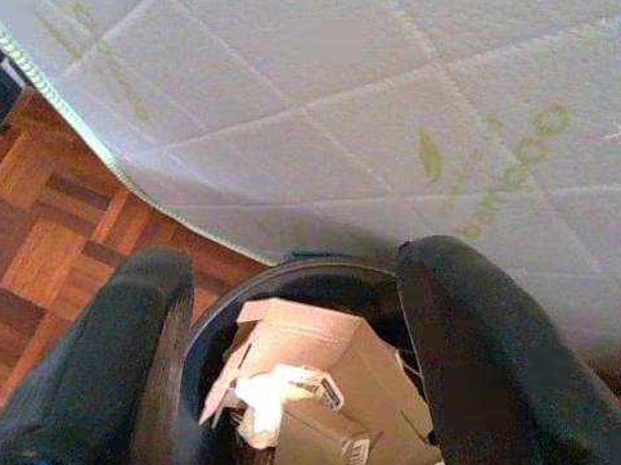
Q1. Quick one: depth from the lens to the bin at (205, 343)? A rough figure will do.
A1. It's about 46 cm away.

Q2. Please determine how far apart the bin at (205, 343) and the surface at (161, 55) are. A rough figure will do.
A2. Around 26 cm, point to point.

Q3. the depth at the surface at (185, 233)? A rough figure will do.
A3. Approximately 80 cm.

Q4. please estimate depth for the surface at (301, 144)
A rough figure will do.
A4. Estimated at 36 cm.

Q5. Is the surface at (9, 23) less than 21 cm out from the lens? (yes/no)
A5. No.

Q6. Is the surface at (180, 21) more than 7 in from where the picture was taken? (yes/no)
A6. Yes.

